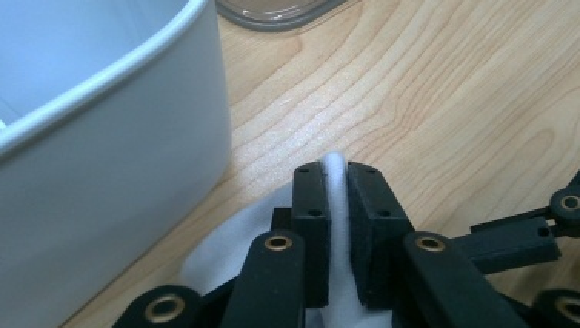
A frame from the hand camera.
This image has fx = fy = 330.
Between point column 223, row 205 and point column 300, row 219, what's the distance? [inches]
Roughly 2.5 in.
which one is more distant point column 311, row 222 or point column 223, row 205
Point column 223, row 205.
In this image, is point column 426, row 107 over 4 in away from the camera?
Yes.
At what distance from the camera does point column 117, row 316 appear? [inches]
Roughly 4.4 in.
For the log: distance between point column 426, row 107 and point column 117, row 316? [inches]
Roughly 6.2 in.
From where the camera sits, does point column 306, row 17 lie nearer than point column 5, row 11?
No.
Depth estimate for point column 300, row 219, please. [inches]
Roughly 3.0 in.
